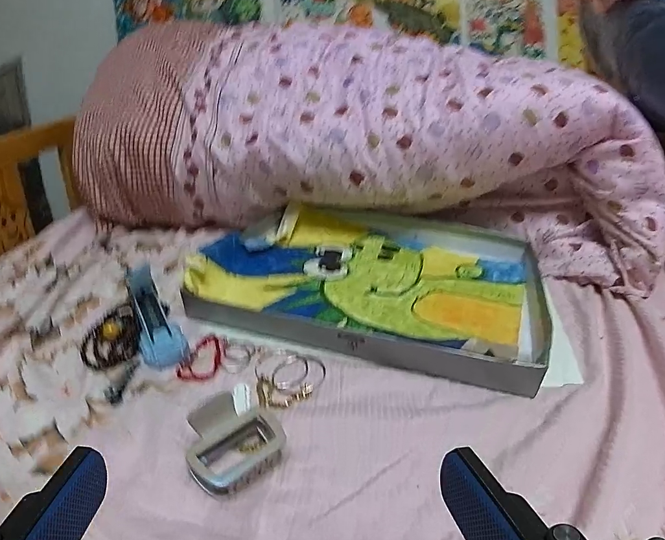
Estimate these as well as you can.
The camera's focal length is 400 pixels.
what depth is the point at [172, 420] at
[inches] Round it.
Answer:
Roughly 10 inches from the viewpoint.
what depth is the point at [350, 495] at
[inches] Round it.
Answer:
Roughly 8 inches from the viewpoint.
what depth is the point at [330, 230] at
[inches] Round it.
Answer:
Roughly 22 inches from the viewpoint.
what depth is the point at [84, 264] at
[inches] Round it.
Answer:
Roughly 19 inches from the viewpoint.
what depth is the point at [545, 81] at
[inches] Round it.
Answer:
Roughly 16 inches from the viewpoint.
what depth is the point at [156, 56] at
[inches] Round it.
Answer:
Roughly 22 inches from the viewpoint.
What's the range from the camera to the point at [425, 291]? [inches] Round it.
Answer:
Maybe 17 inches.
